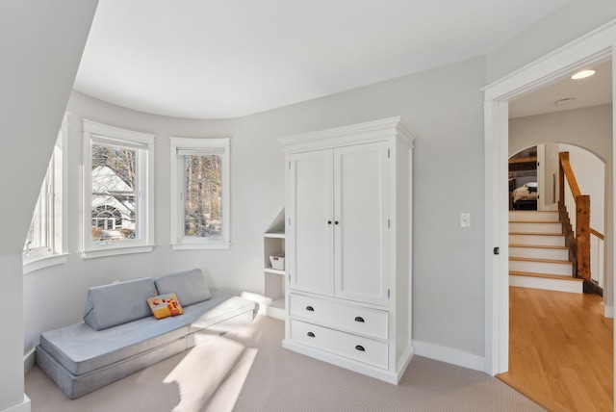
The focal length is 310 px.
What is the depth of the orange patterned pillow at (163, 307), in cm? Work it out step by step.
Endpoints: (149, 309), (180, 303)
True size ≈ 28.6 cm
Size in the image = √((180 − 149)² + (309 − 303)²) = 32 px
Depth = focal length × true size ÷ size in the image = 310 × 28.6 ÷ 32 = 277.1 cm
